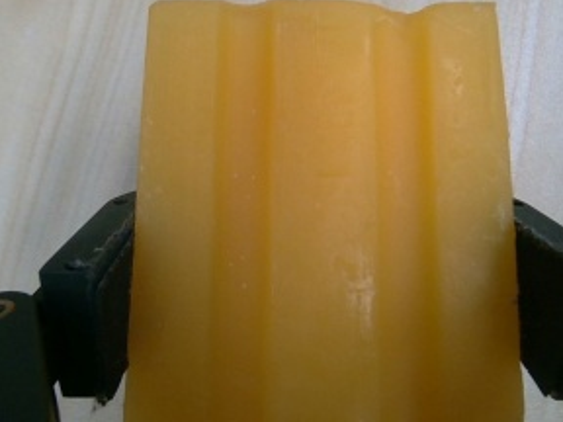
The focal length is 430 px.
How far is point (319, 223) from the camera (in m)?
0.074
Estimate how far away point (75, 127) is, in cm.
13.6
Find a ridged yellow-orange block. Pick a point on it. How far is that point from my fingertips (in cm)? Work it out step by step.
Where the fingertips would meet: pixel (310, 215), depth: about 11.4 cm
Ridged yellow-orange block: pixel (327, 311), depth: about 7.2 cm
Forward = object depth - fingertip depth = 7.2 - 11.4 = -4.2 cm
Right of the fingertips: about -0.1 cm
Down from the fingertips: about 1.4 cm
Straight-line distance = sqrt(forward^2 + right^2 + down^2) = sqrt((-4.2)^2 + (-0.1)^2 + 1.4^2) = 4.4 cm
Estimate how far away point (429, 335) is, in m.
0.072
